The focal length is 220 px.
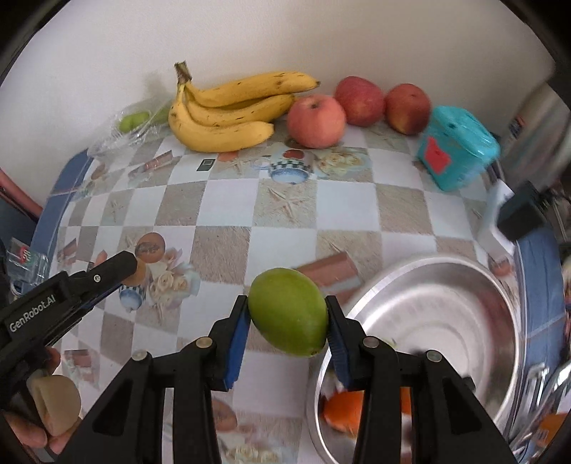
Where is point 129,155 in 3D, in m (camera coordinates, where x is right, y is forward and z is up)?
(-0.304, 0.324, 0.177)

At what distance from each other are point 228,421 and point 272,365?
0.08m

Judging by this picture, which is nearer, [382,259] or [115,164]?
[382,259]

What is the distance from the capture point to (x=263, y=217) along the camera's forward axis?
231 mm

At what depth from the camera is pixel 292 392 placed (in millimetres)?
166

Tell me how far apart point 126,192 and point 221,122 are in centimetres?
18.7

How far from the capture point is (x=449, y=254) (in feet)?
0.53

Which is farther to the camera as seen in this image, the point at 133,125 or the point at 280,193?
the point at 133,125

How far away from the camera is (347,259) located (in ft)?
0.68

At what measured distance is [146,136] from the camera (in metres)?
0.27

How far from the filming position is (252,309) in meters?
0.10

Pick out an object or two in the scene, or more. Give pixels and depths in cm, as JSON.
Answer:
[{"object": "shiny round steel bowl", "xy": [446, 321], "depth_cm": 16.8}, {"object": "teal box", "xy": [457, 154], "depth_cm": 16.8}, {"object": "smooth green mango", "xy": [288, 311], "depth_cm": 9.2}, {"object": "checked patterned tablecloth", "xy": [232, 200], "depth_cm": 24.3}]

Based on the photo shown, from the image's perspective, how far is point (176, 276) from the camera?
0.719 feet

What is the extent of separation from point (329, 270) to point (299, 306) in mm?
117

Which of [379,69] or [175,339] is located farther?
[379,69]

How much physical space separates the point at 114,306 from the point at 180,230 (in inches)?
5.50

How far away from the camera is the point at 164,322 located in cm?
20.2

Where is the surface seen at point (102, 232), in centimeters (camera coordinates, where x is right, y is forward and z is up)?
(-28.7, 25.7, 2.1)
